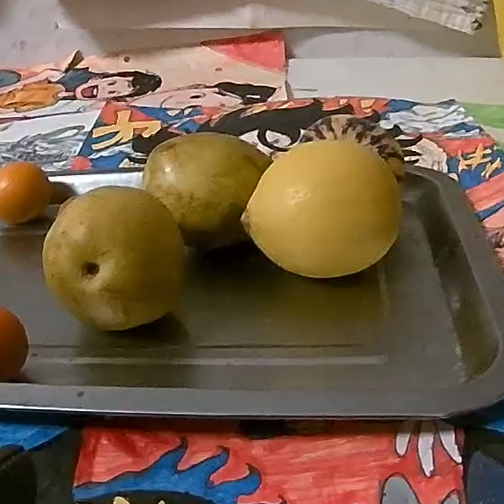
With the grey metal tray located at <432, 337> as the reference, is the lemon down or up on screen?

Up

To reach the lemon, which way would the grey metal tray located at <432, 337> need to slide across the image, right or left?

Left

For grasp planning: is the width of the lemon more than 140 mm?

No

